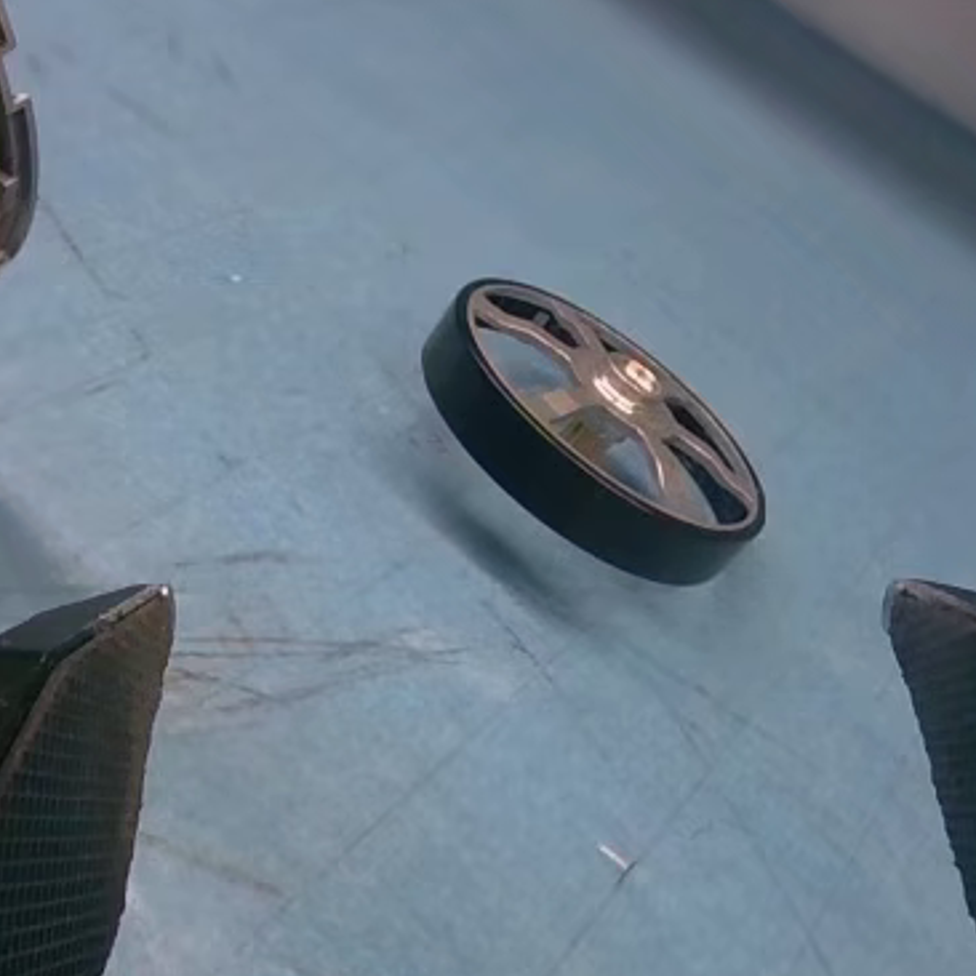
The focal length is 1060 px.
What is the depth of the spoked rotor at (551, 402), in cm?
22.4
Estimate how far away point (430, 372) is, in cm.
22.7
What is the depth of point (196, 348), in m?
0.248
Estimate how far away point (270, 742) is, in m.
0.186
